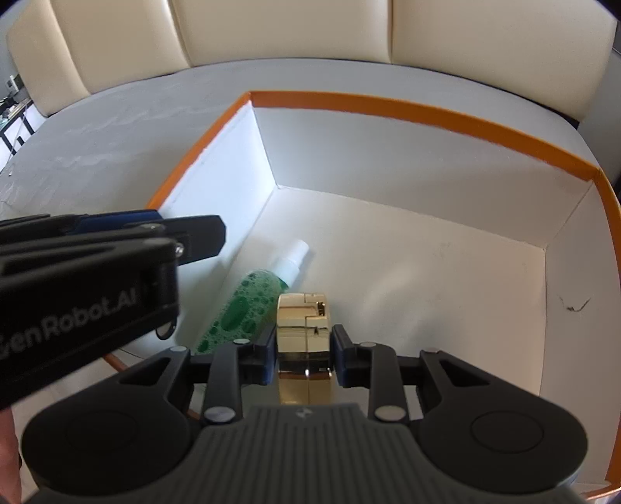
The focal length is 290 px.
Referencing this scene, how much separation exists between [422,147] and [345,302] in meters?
0.13

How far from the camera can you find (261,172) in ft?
0.82

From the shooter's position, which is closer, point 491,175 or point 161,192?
point 161,192

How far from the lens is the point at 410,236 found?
0.24 m

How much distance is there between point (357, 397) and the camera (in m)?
0.16

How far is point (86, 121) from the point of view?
538 millimetres

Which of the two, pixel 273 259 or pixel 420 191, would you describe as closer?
pixel 420 191

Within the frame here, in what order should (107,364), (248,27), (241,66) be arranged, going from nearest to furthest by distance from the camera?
1. (107,364)
2. (248,27)
3. (241,66)

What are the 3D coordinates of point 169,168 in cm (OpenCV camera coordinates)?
(-18.1, -12.3, 34.1)

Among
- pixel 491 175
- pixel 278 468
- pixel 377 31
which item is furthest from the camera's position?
pixel 377 31

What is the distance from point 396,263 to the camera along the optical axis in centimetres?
23.2

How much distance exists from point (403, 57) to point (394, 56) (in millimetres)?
17

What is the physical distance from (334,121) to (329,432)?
198mm

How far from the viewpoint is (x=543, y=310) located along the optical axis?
0.19m

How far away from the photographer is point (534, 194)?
0.547 ft

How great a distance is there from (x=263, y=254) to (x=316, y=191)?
7.9 centimetres

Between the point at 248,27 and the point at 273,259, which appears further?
the point at 248,27

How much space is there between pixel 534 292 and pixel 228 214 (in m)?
0.27

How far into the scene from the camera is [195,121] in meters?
0.40

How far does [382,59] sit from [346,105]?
40.0 cm

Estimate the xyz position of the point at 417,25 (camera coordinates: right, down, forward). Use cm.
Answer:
(19.2, -41.1, 35.2)

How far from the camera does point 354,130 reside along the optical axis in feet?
0.64

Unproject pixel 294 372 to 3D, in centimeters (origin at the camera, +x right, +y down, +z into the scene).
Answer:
(-0.5, 4.8, 11.9)
